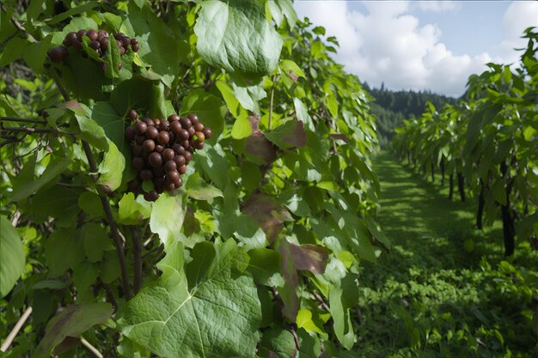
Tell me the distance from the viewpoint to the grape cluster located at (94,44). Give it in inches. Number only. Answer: 27.2
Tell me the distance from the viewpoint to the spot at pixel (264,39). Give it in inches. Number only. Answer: 27.2
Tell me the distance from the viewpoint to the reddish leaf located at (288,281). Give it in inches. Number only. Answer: 32.7
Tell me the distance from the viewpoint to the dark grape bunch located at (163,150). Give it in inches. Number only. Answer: 27.1
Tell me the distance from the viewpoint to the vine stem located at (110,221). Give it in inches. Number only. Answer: 31.9
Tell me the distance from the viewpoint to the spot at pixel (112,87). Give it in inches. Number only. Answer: 28.9
